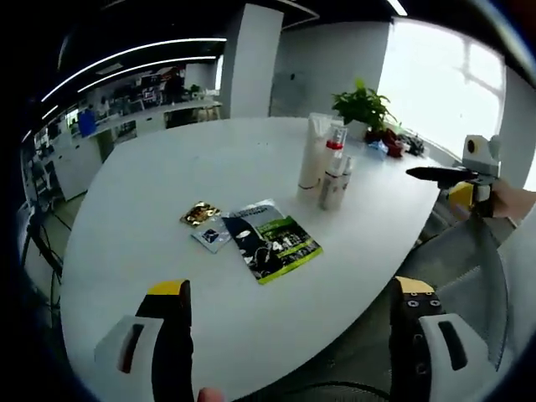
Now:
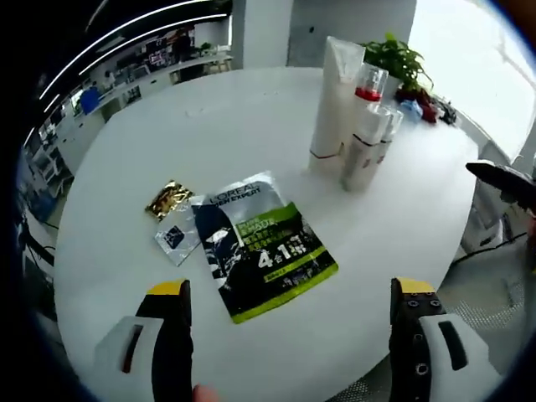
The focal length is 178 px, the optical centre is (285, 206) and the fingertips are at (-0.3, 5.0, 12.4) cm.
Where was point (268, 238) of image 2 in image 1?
[277, 234]
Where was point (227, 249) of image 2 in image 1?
[251, 241]
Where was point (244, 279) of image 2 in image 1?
[265, 257]
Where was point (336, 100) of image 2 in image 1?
[314, 152]
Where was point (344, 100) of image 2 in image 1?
[319, 151]
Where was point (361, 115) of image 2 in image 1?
[330, 159]
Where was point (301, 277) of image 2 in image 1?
[300, 255]
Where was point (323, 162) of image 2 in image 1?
[307, 191]
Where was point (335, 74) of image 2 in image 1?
[313, 135]
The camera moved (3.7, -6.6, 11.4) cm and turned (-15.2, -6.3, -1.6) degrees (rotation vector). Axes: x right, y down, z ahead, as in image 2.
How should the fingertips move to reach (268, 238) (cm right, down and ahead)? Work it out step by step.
In image 1: (277, 234)
Lens distortion: small
With the camera's turn undone = (277, 234) rotated by (15.2, 6.3, 1.6) degrees = (297, 186)
Disparity in y = 186 − 238 = -52 px
Pixels from centre = 186 − 206 = -20 px
Depth = (focal length × move down − pixels from centre × move ahead) / disparity = (178 × (-6.6) − (-20) × 11.4) / (-52) = (-1174.8 − (-228)) / (-52) = -946.8 / (-52) = 18.2 cm
Right of the camera = (x − centre x) × depth / focal length = (268 − 285) × 18.2 / 178 = -1.7 cm
Down from the camera = (y − centre y) × depth / focal length = (238 − 206) × 18.2 / 178 = 3.3 cm
From the fingertips = (right, down, depth) − fingertips = (-1.7, 3.3, 18.2) − (-0.3, 5.0, 12.4) = (-1.4, -1.7, 5.8) cm
Between the fingers? no
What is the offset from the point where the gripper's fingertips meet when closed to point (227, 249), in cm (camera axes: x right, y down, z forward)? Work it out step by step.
In image 1: (251, 241)
Lens distortion: small
With the camera's turn undone = (251, 241) rotated by (15.2, 6.3, 1.6) degrees = (271, 192)
Disparity in y = 192 − 249 = -57 px
Pixels from centre = 192 − 206 = -14 px
Depth = (focal length × move down − pixels from centre × move ahead) / disparity = (178 × (-6.6) − (-14) × 11.4) / (-57) = (-1174.8 − (-159.6)) / (-57) = -1015.2 / (-57) = 17.8 cm
Right of the camera ≈ -6.2 cm
Down from the camera ≈ 4.7 cm
From the fingertips = (right, down, depth) − fingertips = (-6.2, 4.7, 17.8) − (-0.3, 5.0, 12.4) = (-5.9, -0.3, 5.4) cm
Between the fingers? no
